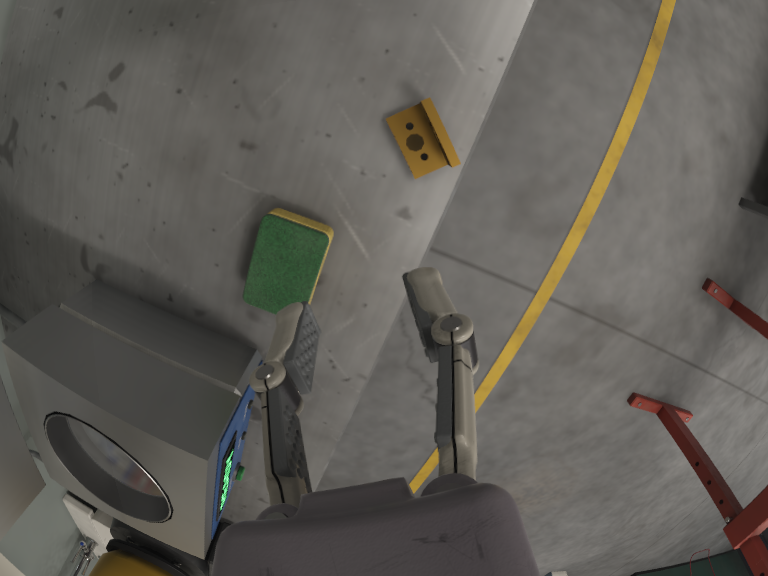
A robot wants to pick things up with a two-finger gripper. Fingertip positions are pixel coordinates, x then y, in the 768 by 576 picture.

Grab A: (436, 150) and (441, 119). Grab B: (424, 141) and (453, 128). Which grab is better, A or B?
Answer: B

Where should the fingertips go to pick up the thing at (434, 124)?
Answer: [[421, 139], [453, 125]]

